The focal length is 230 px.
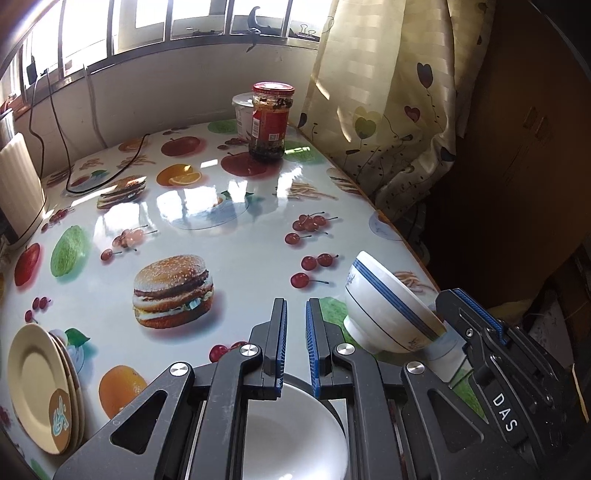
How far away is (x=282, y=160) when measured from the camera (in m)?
0.38

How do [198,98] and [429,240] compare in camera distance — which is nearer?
[198,98]

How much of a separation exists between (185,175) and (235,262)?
19.0 centimetres

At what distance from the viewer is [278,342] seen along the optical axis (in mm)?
85

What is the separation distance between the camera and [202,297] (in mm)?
212

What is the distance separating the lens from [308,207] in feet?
1.04

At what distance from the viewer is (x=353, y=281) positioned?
0.559ft

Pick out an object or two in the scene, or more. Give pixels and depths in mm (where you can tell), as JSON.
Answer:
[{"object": "fruit-print table", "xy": [222, 259], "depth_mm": 244}, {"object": "red-lidded jar", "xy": [272, 122], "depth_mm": 314}, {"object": "plain white bowl", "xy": [296, 432]}, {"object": "black cable", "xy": [122, 170]}, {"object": "curtain", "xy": [388, 111]}, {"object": "white tub", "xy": [242, 111], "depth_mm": 355}]

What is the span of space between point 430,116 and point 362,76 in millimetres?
213

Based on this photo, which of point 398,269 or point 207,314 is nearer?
point 207,314

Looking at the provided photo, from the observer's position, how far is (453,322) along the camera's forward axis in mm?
104

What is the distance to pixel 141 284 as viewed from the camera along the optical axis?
204mm

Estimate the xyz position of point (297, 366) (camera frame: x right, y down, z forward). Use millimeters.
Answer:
(4, 109, 187)

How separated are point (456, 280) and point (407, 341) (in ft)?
2.77

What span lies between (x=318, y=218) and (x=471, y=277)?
80.1cm

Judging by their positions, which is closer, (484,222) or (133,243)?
(133,243)

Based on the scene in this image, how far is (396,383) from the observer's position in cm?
6.2

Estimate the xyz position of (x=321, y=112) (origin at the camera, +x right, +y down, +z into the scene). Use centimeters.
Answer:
(6.5, -31.7, 46.2)
